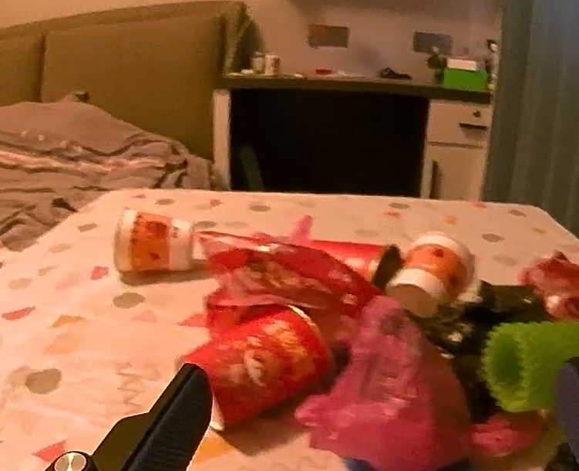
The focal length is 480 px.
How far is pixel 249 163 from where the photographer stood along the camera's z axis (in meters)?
1.802

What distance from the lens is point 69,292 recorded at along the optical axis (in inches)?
18.11

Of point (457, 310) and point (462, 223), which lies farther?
point (462, 223)

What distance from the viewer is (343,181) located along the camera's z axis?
176.9 cm

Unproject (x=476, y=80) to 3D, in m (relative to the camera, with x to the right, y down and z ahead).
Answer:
(0.708, -0.611, 1.657)

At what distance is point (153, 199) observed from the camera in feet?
2.511

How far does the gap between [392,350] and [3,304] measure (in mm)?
409

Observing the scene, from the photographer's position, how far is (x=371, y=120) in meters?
1.633

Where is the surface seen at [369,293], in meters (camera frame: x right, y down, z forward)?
(0.058, 0.042, 0.337)

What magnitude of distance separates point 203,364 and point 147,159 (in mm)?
1356

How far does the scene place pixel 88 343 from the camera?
1.232 ft

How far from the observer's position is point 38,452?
0.837 feet

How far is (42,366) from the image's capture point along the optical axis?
34.1 centimetres

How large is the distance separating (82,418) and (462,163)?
1.450 m

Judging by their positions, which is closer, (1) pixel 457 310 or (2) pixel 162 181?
(1) pixel 457 310

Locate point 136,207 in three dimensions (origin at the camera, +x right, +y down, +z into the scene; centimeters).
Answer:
(-24.7, -4.5, 72.7)

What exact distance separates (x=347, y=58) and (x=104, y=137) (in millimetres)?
1071

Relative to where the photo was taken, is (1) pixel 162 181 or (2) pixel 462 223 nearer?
(2) pixel 462 223

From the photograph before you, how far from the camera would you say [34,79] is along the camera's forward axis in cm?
184.1

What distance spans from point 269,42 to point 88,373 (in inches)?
73.75

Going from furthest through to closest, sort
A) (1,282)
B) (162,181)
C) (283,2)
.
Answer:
(283,2) → (162,181) → (1,282)

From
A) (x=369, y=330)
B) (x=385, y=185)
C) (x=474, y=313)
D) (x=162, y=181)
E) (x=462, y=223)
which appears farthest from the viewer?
(x=385, y=185)

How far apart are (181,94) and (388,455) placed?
174.1 centimetres
